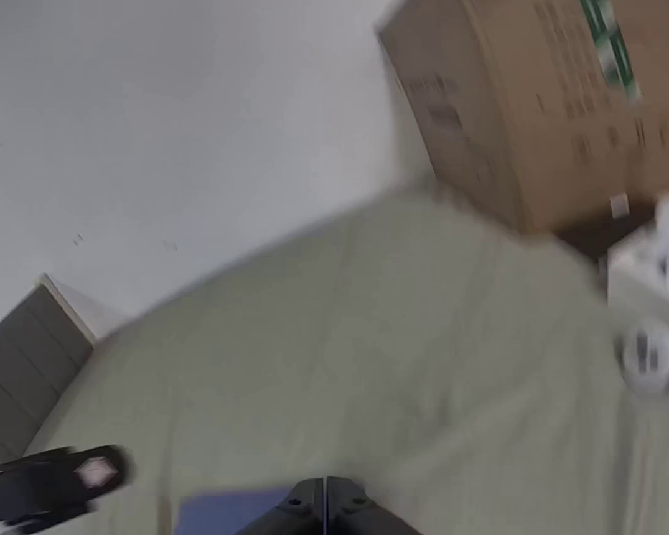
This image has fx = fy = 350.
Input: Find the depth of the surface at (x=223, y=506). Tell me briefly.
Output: Somewhere near 350 mm.
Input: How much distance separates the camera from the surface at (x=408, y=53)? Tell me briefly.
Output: The depth is 804 mm.
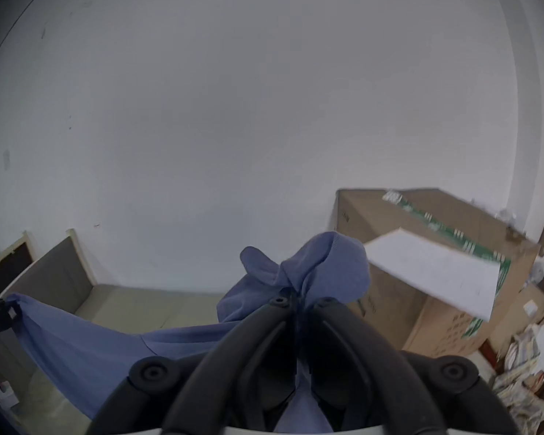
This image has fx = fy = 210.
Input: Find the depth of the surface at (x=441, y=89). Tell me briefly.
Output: Somewhere near 616 mm.
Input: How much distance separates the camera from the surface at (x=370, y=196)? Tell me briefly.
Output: The depth is 758 mm.
